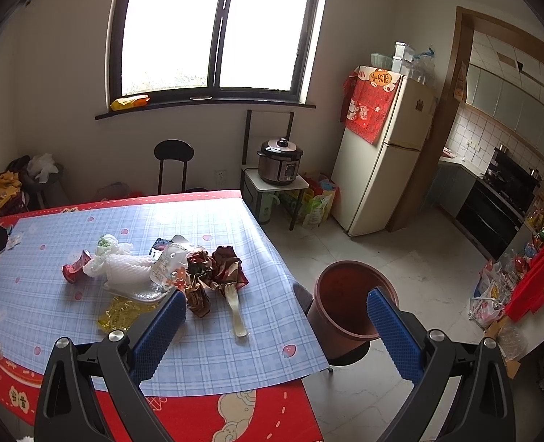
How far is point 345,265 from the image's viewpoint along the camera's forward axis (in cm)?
64.0

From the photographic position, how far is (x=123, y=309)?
375mm

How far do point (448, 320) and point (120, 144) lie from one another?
2.743 m

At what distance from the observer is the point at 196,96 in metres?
1.295

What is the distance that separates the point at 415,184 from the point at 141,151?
7.236 ft

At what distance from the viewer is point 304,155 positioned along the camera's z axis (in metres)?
1.863

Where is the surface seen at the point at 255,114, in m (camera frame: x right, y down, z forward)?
(-0.118, -0.762, 1.468)

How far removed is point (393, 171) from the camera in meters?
1.492

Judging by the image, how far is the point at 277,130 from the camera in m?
1.620

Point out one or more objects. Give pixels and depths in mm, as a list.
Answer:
- brown bin [352, 299]: 697 mm
- white plastic spoon [236, 312]: 423 mm

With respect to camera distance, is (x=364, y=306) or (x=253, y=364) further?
(x=364, y=306)

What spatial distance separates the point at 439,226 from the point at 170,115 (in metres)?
3.069

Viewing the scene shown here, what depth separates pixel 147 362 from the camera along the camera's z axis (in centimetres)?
6.7

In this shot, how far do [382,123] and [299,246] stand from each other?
109.4 centimetres

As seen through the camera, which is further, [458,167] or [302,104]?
[458,167]

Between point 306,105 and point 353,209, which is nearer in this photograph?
point 306,105

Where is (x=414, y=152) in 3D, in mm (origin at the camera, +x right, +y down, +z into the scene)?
(1126, -549, 1440)

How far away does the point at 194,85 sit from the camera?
1.280 meters
